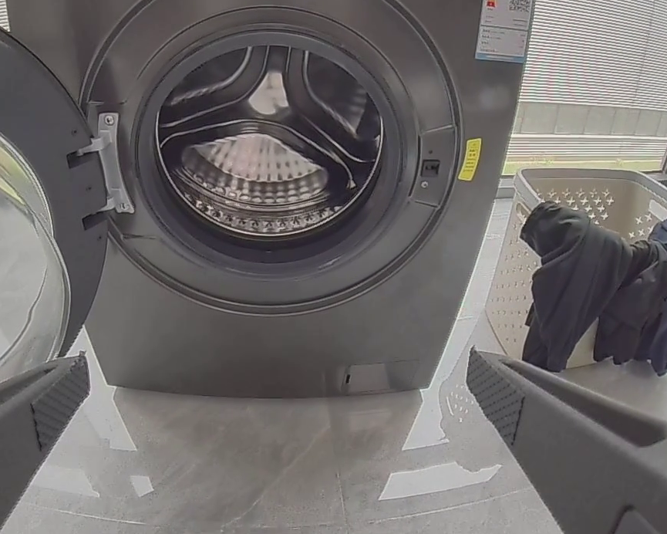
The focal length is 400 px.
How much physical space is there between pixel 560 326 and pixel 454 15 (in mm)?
500

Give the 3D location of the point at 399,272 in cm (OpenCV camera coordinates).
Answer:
(9.0, 0.8, 56.2)

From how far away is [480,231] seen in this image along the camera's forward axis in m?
0.54

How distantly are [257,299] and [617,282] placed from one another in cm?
57.3

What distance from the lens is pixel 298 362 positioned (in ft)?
2.16

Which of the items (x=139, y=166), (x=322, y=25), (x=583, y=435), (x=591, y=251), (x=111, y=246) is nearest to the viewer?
(x=583, y=435)

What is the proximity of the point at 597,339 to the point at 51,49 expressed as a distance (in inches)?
38.38

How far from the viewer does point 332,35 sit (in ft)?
1.18

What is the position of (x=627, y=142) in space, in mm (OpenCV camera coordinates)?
(1311, -461, 1521)

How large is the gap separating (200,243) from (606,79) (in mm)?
1623

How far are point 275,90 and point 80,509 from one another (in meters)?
0.76

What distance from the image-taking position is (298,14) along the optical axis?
342mm

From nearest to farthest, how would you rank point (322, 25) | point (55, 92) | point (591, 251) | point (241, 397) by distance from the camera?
point (55, 92) < point (322, 25) < point (591, 251) < point (241, 397)

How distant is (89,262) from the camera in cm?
40.9

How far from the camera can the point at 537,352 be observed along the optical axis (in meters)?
0.67

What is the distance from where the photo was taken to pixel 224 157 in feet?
2.36

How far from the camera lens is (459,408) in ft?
2.49

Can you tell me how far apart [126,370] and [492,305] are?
765 mm

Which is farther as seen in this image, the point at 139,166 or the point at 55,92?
the point at 139,166

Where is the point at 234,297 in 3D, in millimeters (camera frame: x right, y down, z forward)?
(-137, 46, 559)

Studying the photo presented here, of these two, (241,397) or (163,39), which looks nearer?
(163,39)

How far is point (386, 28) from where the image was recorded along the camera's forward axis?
36.1cm

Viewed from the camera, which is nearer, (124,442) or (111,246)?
(111,246)
